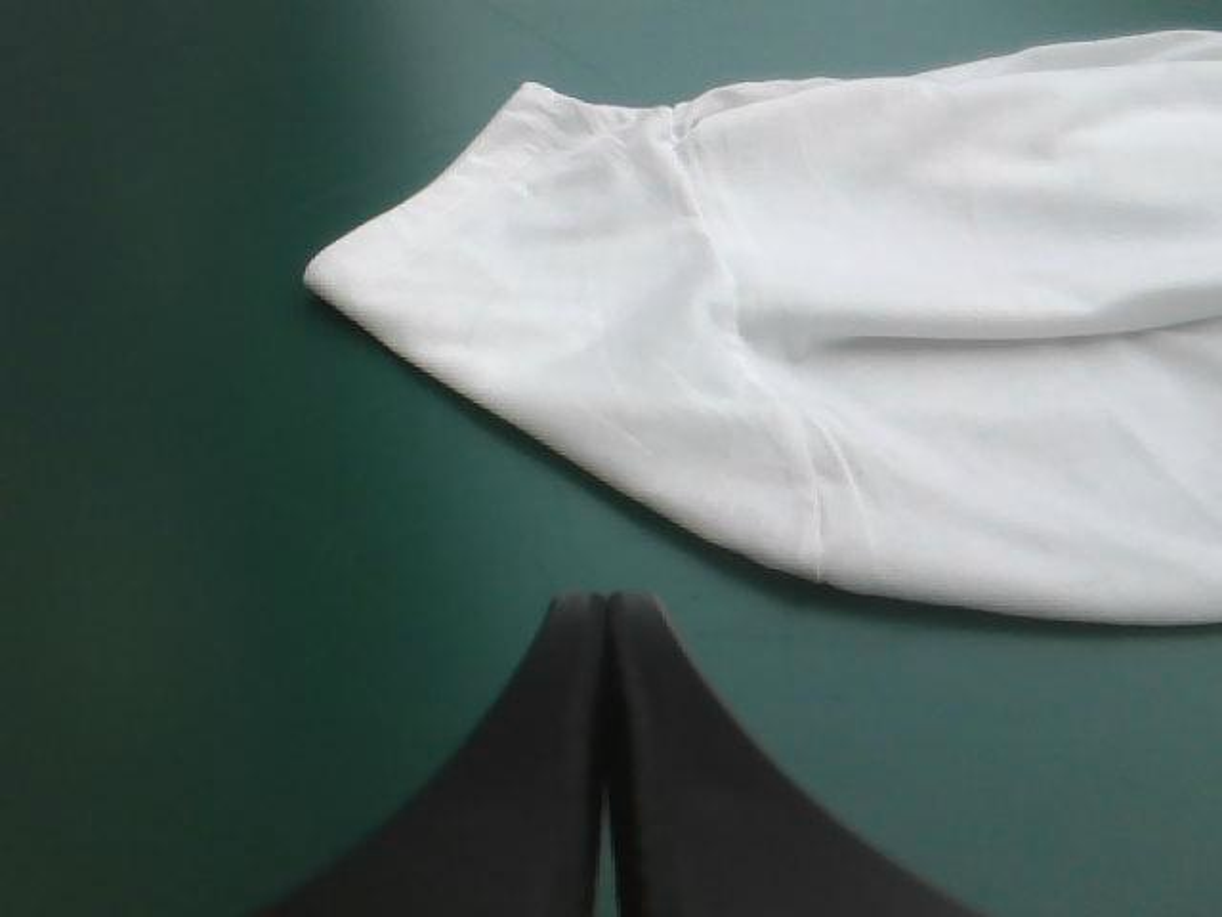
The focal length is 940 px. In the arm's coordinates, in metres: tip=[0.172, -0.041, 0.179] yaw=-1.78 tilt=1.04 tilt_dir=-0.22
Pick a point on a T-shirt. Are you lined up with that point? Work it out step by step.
T-shirt: pixel (877, 363)
Where the gripper would land, going straight down: (608, 873)
Gap right in the image: about 0.087 m
Gap up in the image: about 0.143 m
Image right, in the arm's axes = (cos(yaw), sin(yaw)) = (cos(-1.78), sin(-1.78)) = (-0.208, -0.978)
Image up, in the arm's axes = (-sin(yaw), cos(yaw)) = (0.978, -0.208)
Move = gap right * image right + gap up * image up = 0.087 * (-0.208, -0.978) + 0.143 * (0.978, -0.208) = (0.122, -0.115) m
Goal = tip + move = (0.172, -0.041) + (0.122, -0.115) = (0.294, -0.156) m
Distance to move = sqrt(0.122^2 + (-0.115)^2) = 0.168 m
Lined up (within 0.02 m)? 0.168 >= 0.02, so no
